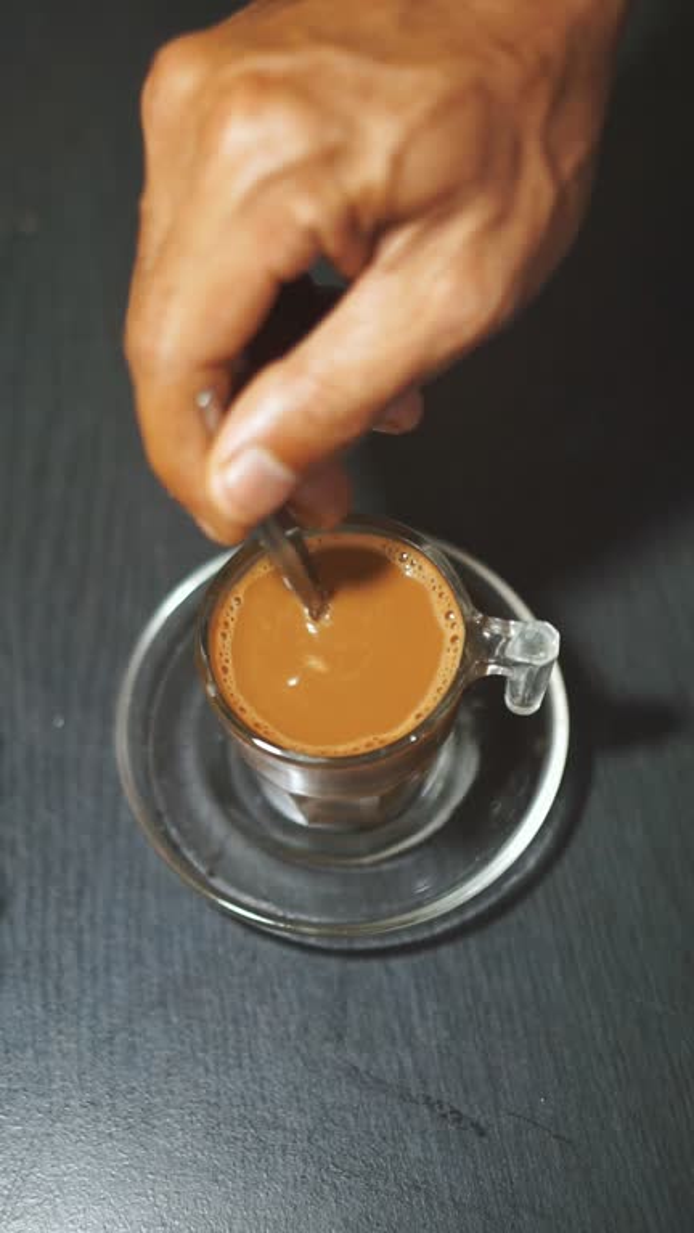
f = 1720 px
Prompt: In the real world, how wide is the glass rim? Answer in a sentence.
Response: Measured across, the glass rim comes to 65 mm.

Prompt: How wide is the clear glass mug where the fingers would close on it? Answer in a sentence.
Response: The physical width of the clear glass mug comes out to 63 mm.

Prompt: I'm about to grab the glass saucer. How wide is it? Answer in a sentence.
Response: The glass saucer is roughly 106 mm across.

